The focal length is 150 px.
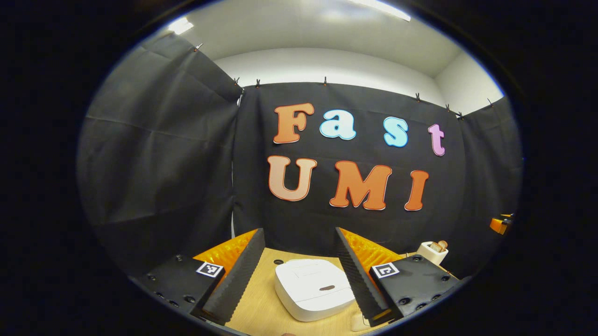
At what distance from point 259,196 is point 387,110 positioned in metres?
1.153

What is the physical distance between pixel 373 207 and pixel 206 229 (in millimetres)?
1043

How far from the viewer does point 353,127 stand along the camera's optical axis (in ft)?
2.908

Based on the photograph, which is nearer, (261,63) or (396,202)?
(396,202)

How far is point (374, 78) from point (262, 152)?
3.967 feet

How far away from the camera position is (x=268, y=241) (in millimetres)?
990

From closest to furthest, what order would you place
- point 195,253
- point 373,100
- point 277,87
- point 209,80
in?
1. point 195,253
2. point 209,80
3. point 373,100
4. point 277,87

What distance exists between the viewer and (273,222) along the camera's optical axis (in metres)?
0.977

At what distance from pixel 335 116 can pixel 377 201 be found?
26.58 inches

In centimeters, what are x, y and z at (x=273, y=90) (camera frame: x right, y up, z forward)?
(-21.2, 72.0, 101.9)

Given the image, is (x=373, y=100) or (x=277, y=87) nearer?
(x=373, y=100)

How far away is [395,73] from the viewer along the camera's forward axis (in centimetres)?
94.6

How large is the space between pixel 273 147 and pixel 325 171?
395 millimetres

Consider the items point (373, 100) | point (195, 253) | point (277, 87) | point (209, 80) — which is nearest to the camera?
point (195, 253)

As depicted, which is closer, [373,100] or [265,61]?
[373,100]

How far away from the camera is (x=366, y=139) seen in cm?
86.3

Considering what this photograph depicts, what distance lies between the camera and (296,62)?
3.363 ft

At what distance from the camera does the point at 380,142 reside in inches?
33.11

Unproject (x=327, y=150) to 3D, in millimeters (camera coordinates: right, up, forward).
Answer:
(172, 138, 903)

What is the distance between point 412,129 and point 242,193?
1339 millimetres

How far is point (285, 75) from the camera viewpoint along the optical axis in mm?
1032

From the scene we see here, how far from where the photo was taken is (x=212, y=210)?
0.803 meters

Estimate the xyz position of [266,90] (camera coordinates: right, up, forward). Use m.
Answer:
(-0.272, 0.732, 1.028)
